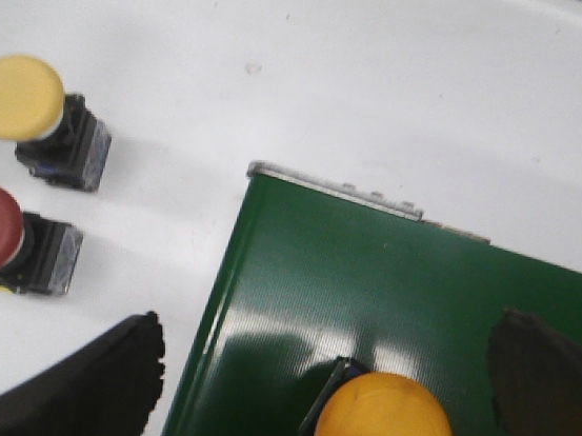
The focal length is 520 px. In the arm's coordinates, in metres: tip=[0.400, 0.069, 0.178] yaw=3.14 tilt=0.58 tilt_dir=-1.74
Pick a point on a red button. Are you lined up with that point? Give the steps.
Red button: pixel (6, 215)
Spot straight below the gripper: (294, 362)
Offset right in the image ≈ -0.116 m
Offset up in the image ≈ 0.055 m
Image right, in the arm's axes = (cos(yaw), sin(yaw)) = (cos(3.14), sin(3.14)) = (-1.000, 0.002)
Image up, in the arm's axes = (-sin(yaw), cos(yaw)) = (-0.002, -1.000)
Move = offset right × image right + offset up × image up = -0.116 × (-1.000, 0.002) + 0.055 × (-0.002, -1.000) = (0.116, -0.055) m
New position = tip + move = (0.400, 0.069) + (0.116, -0.055) = (0.516, 0.014) m
Length of the move = √(0.116² + (-0.055)²) = 0.128 m
Lined up (within 0.02 m)? 0.128 ≥ 0.02, so no
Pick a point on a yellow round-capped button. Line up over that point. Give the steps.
Yellow round-capped button: pixel (27, 90)
Spot straight below the gripper: (294, 362)
Offset right in the image ≈ -0.115 m
Offset up in the image ≈ 0.108 m
Image right, in the arm's axes = (cos(yaw), sin(yaw)) = (cos(3.14), sin(3.14)) = (-1.000, 0.002)
Image up, in the arm's axes = (-sin(yaw), cos(yaw)) = (-0.002, -1.000)
Move = offset right × image right + offset up × image up = -0.115 × (-1.000, 0.002) + 0.108 × (-0.002, -1.000) = (0.115, -0.108) m
New position = tip + move = (0.400, 0.069) + (0.115, -0.108) = (0.515, -0.039) m
Length of the move = √(0.115² + (-0.108)²) = 0.158 m
Already lined up (within 0.02 m)? 0.158 ≥ 0.02, so no
